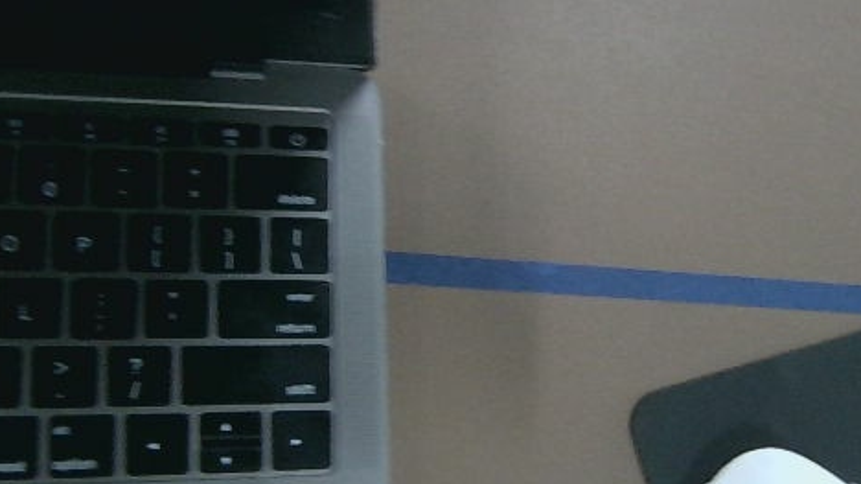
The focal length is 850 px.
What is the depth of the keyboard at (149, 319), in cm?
23.9
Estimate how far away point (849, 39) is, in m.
0.306
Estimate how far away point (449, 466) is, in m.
0.264
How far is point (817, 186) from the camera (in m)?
0.299
